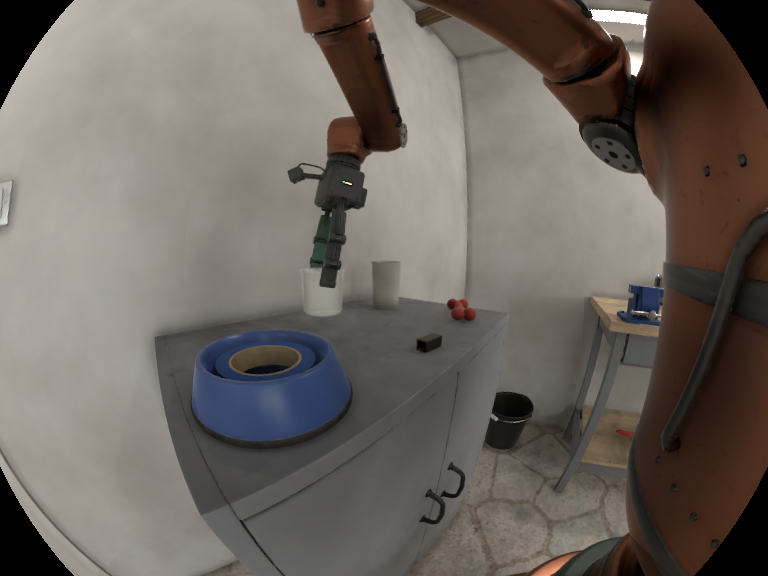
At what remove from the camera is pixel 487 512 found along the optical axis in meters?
0.735

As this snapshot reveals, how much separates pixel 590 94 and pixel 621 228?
1.353 meters

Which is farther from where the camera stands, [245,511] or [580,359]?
[580,359]

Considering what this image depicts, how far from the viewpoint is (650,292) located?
483mm

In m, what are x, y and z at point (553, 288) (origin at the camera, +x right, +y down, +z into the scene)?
(0.962, 0.003, 1.228)

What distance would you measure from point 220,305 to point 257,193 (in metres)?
0.272

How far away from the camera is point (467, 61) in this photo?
1291 mm

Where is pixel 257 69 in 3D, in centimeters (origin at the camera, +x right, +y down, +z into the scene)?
(-32.8, -56.6, 43.0)

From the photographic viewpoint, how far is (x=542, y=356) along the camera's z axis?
50.77 inches

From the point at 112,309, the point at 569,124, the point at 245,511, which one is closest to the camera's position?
the point at 245,511

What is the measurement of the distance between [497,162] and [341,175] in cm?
136.8

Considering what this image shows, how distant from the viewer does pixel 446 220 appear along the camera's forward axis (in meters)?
1.288

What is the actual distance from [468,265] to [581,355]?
912 mm

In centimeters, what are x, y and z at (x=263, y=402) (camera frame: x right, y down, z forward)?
(-9.6, 9.2, 17.4)

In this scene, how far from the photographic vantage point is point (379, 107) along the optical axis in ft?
0.998

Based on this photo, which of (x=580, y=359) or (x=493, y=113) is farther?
(x=493, y=113)

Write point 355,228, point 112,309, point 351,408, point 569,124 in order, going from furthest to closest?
point 569,124 → point 355,228 → point 112,309 → point 351,408

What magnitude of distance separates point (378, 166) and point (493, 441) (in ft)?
4.838

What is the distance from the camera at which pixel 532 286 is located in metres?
1.309

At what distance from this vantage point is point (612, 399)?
98.4 centimetres

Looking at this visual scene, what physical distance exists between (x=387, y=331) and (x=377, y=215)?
495 millimetres

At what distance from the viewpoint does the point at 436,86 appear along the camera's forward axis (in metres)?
1.119

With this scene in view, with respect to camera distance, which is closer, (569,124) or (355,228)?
(355,228)
